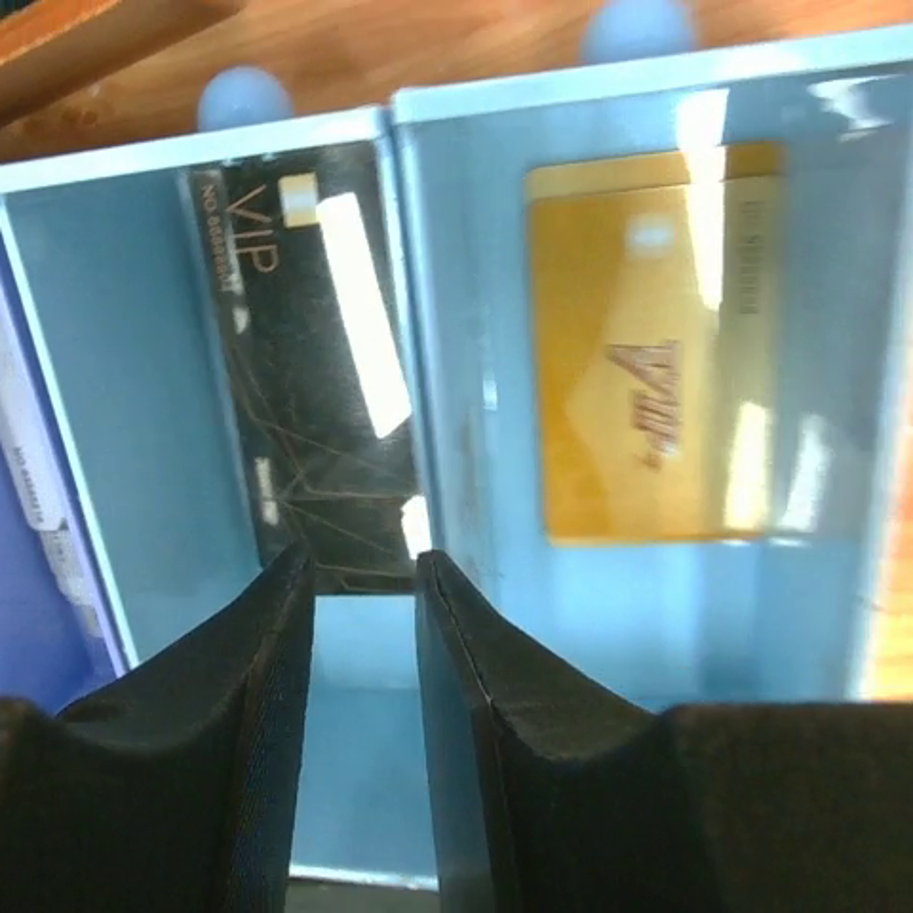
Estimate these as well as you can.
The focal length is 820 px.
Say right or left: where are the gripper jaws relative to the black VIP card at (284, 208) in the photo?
Right
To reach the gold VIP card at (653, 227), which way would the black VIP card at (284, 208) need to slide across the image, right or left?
Right
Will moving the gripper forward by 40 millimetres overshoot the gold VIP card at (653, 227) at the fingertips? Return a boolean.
False
